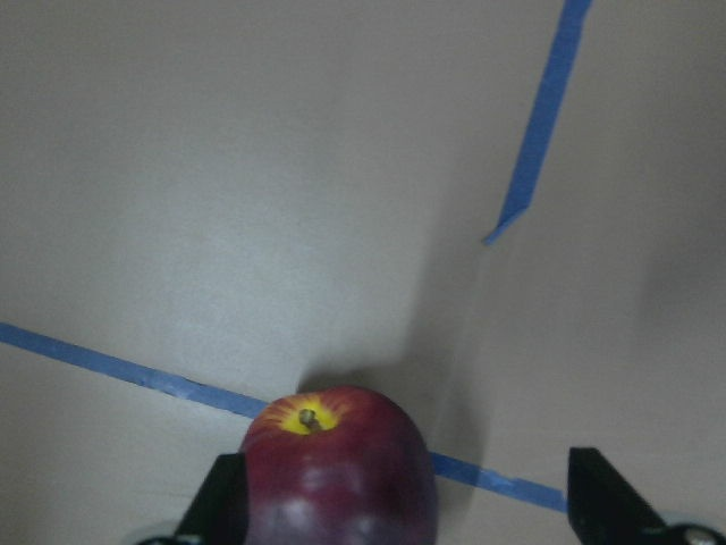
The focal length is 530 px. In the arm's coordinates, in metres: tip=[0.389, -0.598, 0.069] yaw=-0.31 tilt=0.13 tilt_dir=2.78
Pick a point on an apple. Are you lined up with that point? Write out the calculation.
Apple: pixel (342, 470)
Spot straight below the gripper: (410, 418)
Offset right in the image ≈ -0.022 m
Offset up in the image ≈ -0.008 m
Image right, in the arm's axes = (cos(yaw), sin(yaw)) = (cos(-0.31), sin(-0.31)) = (0.952, -0.305)
Image up, in the arm's axes = (-sin(yaw), cos(yaw)) = (0.305, 0.952)
Move = offset right × image right + offset up × image up = -0.022 × (0.952, -0.305) + (-0.008) × (0.305, 0.952) = (-0.023, -0.001) m
Target = tip + move = (0.389, -0.598) + (-0.023, -0.001) = (0.366, -0.599) m
Length of the move = √((-0.023)² + (-0.001)²) = 0.023 m
Lined up (within 0.02 m)? 0.023 ≥ 0.02, so no
